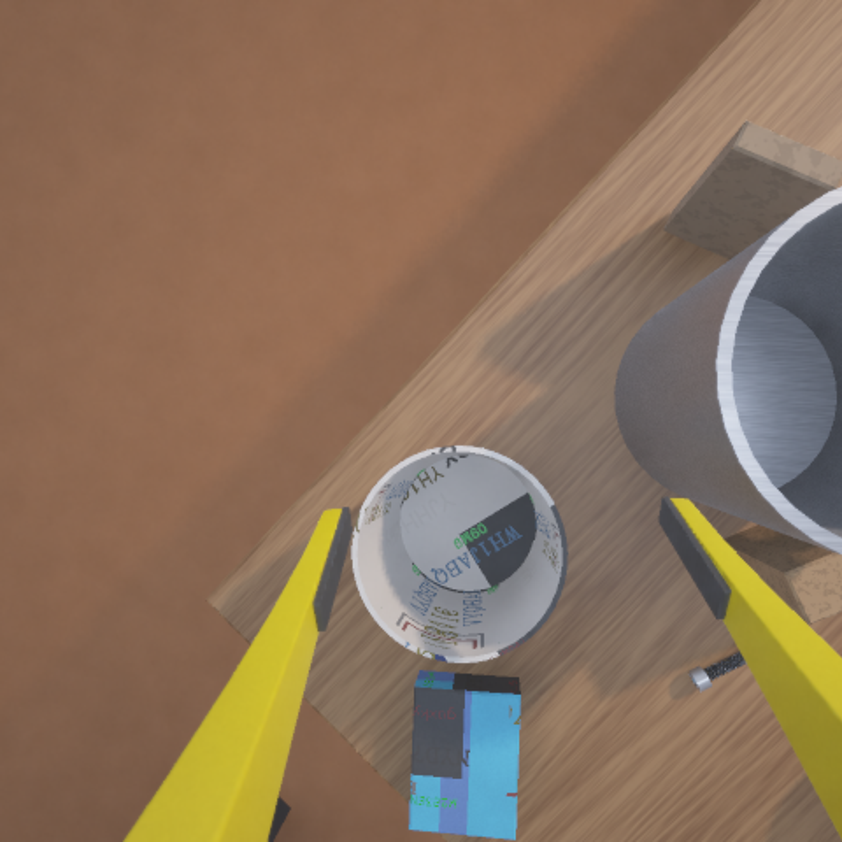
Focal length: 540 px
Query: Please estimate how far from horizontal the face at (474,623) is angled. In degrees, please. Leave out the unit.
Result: 86
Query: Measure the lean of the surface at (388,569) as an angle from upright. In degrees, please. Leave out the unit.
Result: 4
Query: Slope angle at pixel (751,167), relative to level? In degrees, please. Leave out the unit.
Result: 89
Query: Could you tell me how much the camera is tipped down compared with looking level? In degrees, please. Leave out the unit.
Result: 82
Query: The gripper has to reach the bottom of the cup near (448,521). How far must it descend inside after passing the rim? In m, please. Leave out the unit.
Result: 0.05
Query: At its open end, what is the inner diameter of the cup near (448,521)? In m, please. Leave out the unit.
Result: 0.06
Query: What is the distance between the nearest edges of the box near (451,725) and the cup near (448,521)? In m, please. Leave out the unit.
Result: 0.03
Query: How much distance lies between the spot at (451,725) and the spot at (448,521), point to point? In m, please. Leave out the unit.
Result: 0.07
